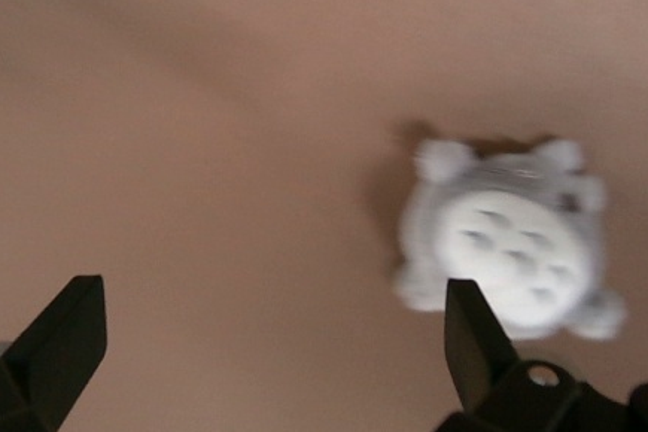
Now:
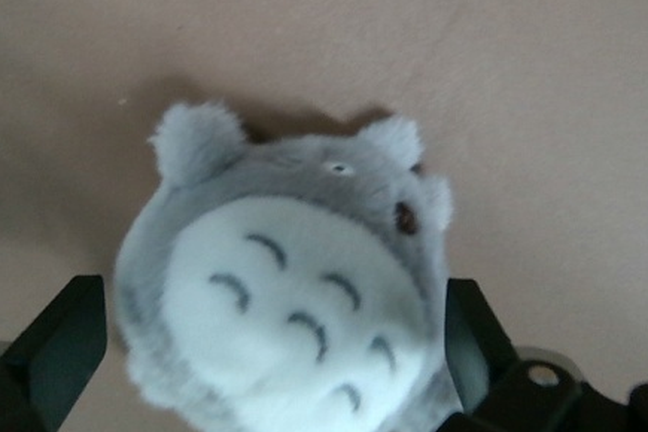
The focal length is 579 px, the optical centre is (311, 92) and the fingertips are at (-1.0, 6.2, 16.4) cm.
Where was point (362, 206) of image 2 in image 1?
[542, 195]
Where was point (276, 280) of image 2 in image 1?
[500, 233]
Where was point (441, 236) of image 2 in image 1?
[598, 214]
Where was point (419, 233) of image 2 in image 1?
[582, 212]
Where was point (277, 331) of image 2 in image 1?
[504, 258]
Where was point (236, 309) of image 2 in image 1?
[476, 250]
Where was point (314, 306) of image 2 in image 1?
[522, 247]
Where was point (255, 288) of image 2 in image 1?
[489, 236]
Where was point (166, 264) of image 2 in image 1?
[435, 224]
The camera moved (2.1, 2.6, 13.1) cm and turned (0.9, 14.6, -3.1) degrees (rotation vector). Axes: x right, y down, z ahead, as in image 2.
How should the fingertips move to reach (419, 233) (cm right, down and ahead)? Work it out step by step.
In image 1: (582, 212)
Lens distortion: small, but there's too little parallax to triangulate reliably
Depth ≈ 16.7 cm
Right of the camera = (x − centre x) × depth ÷ focal length = (419 − 311) × 16.7 ÷ 579 = 3.1 cm
Down from the camera = (y − centre y) × depth ÷ focal length = (233 − 92) × 16.7 ÷ 579 = 4.1 cm
Offset = (right, down, depth) − fingertips = (3.1, 4.1, 16.7) − (-1.0, 6.2, 16.4) = (4.1, -2.1, 0.3) cm
Between the fingers? no
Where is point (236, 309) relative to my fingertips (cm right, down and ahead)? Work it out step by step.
In image 1: (476, 250)
Lens distortion: small
Corrected for the turn = (476, 250) rotated by (-0.9, -14.6, 3.1) degrees = (316, 258)
Parallax in x = 316 − 236 = 80 px
Pixels from centre = 316 − 311 = 5 px
Depth = (focal length × move right − pixels from centre × move ahead) ÷ parallax = (579 × 2.1 − 5 × 13.1) ÷ 80 = (1215.9 − 65.5) ÷ 80 = 1150.4 ÷ 80 = 14.4 cm
Right of the camera = (x − centre x) × depth ÷ focal length = (236 − 311) × 14.4 ÷ 579 = -1.9 cm
Down from the camera = (y − centre y) × depth ÷ focal length = (309 − 92) × 14.4 ÷ 579 = 5.4 cm
Offset = (right, down, depth) − fingertips = (-1.9, 5.4, 14.4) − (-1.0, 6.2, 16.4) = (-0.9, -0.8, -2.0) cm
Between the fingers? maybe
